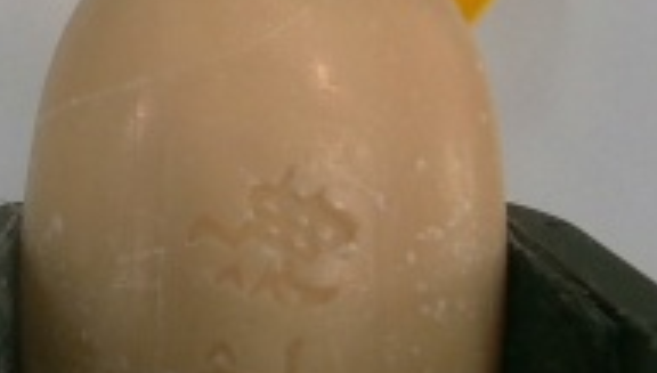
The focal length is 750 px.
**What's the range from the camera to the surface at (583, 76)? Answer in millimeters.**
Roughly 214mm from the viewpoint.

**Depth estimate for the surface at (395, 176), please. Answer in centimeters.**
It's 7.3cm away.

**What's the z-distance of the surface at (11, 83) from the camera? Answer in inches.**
7.0in from the camera.

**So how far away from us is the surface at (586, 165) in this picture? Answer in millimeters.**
212mm or so.

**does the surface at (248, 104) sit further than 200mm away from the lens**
no

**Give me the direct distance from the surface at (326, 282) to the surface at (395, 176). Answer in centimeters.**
About 1.2cm apart.

